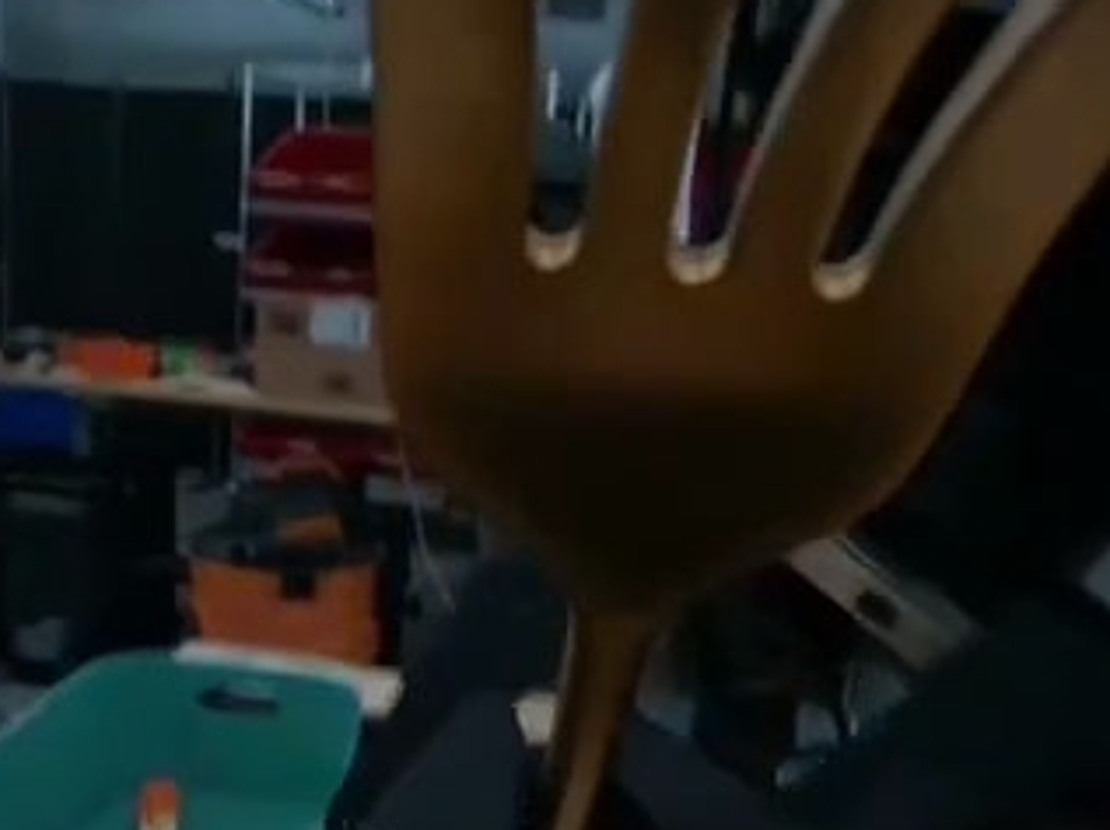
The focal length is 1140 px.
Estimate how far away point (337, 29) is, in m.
4.838
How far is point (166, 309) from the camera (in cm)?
421.3
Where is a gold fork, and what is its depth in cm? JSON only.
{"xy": [677, 400], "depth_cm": 7.4}
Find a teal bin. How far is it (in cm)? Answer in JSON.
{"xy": [232, 730], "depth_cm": 59.2}
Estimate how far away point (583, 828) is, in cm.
9.2
